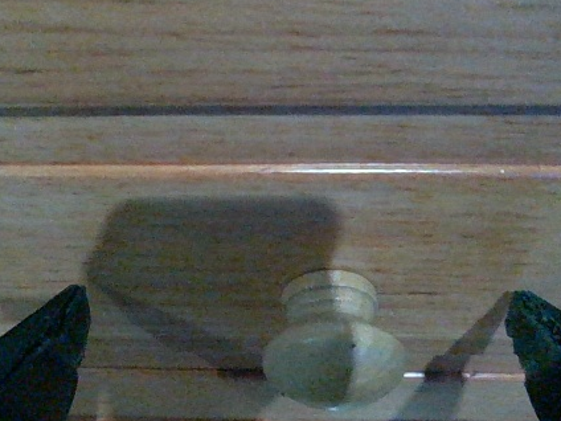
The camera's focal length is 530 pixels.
Q: In terms of distance from the camera, does point (221, 15) exceed point (69, 326)? Write 1 for yes and 0 for no.
A: 0
Q: In terms of distance from the camera, does point (442, 325) exceed the round wooden knob at (334, 344)? Write 1 for yes and 0 for no.
A: 1
Q: In terms of distance from the camera, does point (349, 276) exceed point (447, 49)? Write 1 for yes and 0 for no.
A: 1
Q: Is point (156, 187) nearer than 20 cm to the camera or not? Write 1 for yes and 0 for no.
A: 1
Q: More than 11 cm between the camera and point (290, 135)? Write 1 for yes and 0 for no.
A: 0
Q: How distant is the round wooden knob at (334, 344) from point (69, 326) in cm?
A: 4.4 cm
Q: Let me check the distance from point (442, 325) to point (156, 187). (in cm)
A: 6.6 cm
